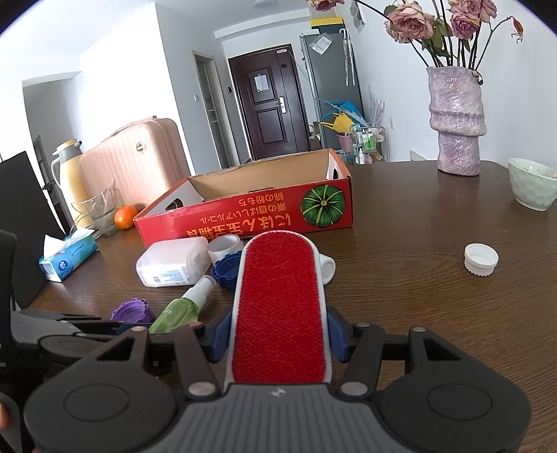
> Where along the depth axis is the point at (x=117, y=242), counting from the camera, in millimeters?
Roughly 508 millimeters.
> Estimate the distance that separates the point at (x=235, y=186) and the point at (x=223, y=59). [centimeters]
Roughly 465.4 centimeters.
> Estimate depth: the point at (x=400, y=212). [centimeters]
Roughly 35.6 centimeters.
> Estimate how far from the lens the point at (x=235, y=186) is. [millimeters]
Roughly 553 millimeters.
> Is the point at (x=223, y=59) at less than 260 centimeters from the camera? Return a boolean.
False
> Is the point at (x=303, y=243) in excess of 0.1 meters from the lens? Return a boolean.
True
